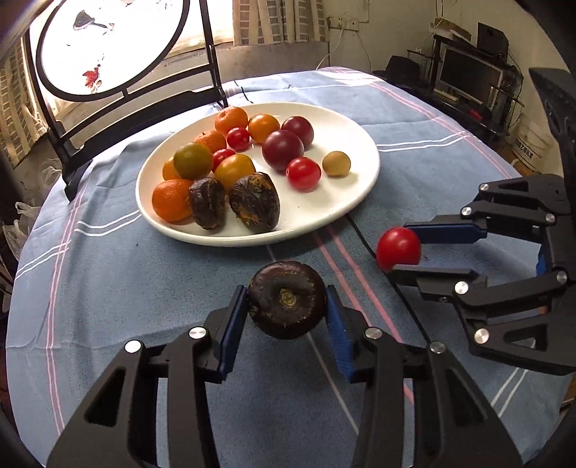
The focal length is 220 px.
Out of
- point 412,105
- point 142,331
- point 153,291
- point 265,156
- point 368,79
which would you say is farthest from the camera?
point 368,79

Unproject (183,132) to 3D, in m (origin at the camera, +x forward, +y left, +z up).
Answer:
(0.252, 0.137, 0.141)

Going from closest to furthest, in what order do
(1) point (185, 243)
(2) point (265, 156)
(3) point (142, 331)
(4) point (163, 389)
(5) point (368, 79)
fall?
(4) point (163, 389), (3) point (142, 331), (1) point (185, 243), (2) point (265, 156), (5) point (368, 79)

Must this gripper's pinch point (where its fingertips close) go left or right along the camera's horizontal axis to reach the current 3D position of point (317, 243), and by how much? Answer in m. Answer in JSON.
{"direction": "right", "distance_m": 0.025}

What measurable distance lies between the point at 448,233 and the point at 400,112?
346 millimetres

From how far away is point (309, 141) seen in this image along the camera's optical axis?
232 millimetres

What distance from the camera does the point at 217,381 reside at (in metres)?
0.064

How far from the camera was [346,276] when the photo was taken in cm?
15.3

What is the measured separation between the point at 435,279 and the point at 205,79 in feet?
3.712

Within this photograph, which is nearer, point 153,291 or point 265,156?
point 153,291

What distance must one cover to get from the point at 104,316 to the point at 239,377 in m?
0.127

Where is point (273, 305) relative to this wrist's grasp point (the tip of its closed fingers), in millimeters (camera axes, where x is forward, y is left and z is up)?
(-25, 6, 1)

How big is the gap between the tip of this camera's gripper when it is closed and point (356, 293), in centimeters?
5.2

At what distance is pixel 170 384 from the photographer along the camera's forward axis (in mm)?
49

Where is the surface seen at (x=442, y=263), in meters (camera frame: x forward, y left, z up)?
(0.149, -0.132, -0.022)

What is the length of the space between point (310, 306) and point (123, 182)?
0.310 meters

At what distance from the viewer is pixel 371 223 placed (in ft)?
0.581

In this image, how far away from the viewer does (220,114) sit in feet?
0.808

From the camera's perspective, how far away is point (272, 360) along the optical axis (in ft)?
0.391

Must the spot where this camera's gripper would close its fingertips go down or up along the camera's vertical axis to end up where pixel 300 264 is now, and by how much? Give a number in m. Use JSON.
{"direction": "up", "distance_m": 0.020}

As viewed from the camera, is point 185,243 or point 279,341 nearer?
point 279,341

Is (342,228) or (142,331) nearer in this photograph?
(142,331)

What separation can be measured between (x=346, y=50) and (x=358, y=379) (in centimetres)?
135.1

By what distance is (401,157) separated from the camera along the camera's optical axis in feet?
0.795

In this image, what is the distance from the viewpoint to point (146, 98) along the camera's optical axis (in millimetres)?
732

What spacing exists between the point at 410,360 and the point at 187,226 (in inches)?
7.02

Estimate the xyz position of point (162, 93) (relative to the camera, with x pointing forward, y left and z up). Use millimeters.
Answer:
(753, 572, 671)
